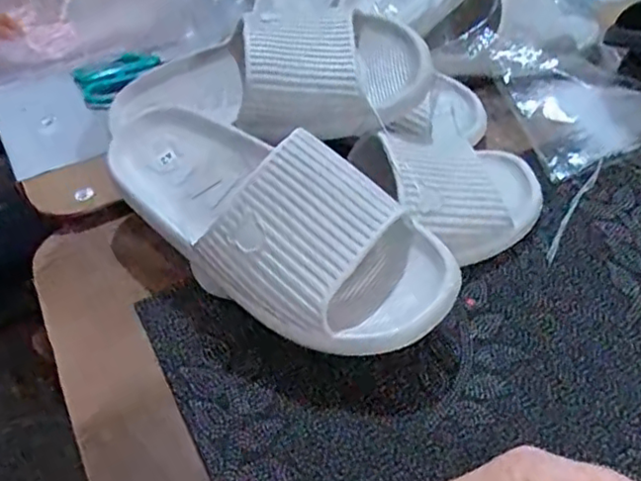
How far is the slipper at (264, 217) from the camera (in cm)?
41.5
